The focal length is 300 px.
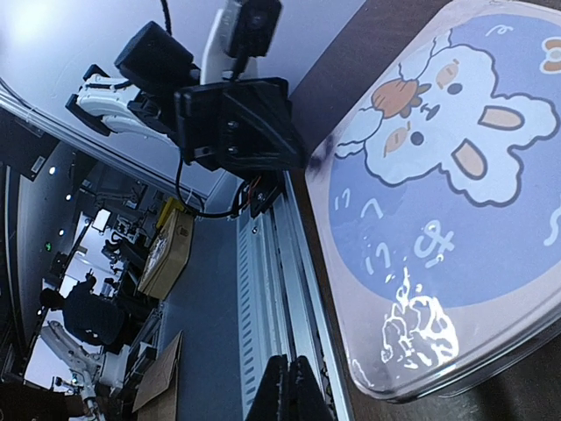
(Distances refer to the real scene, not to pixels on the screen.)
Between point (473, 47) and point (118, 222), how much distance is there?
3772 millimetres

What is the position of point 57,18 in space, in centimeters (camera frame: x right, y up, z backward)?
(-49.8, 41.5, -42.3)

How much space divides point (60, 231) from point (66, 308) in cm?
190.6

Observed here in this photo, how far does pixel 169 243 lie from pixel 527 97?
0.676 metres

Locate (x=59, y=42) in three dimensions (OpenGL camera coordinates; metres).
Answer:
(-0.503, 0.370, -0.456)

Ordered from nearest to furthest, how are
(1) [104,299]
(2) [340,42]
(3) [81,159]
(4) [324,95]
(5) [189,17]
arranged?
1. (4) [324,95]
2. (2) [340,42]
3. (5) [189,17]
4. (3) [81,159]
5. (1) [104,299]

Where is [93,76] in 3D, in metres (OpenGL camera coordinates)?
(-0.313, 0.216, -0.384)

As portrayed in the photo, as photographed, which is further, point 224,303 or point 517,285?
point 224,303

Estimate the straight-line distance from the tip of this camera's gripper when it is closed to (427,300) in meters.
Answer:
0.053

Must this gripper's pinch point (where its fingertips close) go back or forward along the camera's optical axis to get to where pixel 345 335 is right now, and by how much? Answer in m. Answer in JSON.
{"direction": "forward", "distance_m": 0.028}

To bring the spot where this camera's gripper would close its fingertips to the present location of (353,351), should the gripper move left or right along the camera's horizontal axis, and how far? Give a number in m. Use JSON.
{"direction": "right", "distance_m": 0.027}

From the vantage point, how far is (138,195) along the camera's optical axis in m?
1.215

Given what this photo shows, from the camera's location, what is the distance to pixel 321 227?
0.574 feet

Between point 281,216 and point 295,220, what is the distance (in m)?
0.036

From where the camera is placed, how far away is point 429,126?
0.125 meters

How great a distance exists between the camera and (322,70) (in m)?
0.474

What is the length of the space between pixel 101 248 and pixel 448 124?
396.1 cm

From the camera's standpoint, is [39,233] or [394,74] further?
[39,233]

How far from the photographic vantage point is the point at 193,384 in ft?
1.161

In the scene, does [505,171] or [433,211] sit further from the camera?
[433,211]

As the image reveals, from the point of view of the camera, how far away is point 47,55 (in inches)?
18.28

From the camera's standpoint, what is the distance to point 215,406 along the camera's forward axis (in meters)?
0.283

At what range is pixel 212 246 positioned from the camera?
532 millimetres

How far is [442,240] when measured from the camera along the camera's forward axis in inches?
3.84

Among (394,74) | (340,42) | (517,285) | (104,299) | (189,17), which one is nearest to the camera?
(517,285)

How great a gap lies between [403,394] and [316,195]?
0.134m

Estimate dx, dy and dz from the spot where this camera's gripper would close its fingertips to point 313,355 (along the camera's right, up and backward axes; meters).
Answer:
(0.020, -0.060, -0.120)
